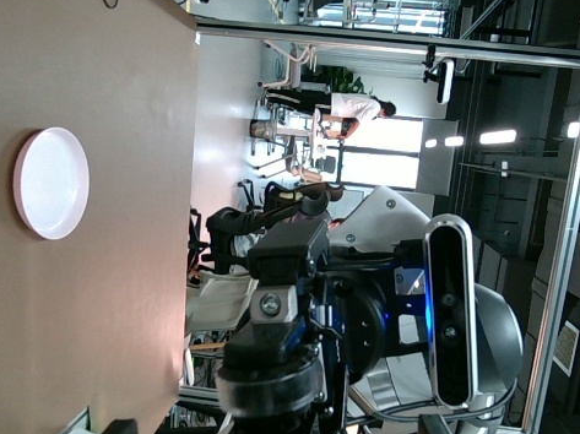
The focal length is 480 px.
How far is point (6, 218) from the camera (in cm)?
70.3
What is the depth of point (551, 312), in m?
1.454
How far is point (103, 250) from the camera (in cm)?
99.8
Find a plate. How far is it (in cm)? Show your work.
Position in the image: (50, 172)
Opposite edges: (51, 128), (51, 239)
Apparent size = 239 - 128 = 111 px
True size ≈ 18.4 cm
Depth = focal length × true size / apparent size = 480 × 18.4 / 111 = 79.6 cm
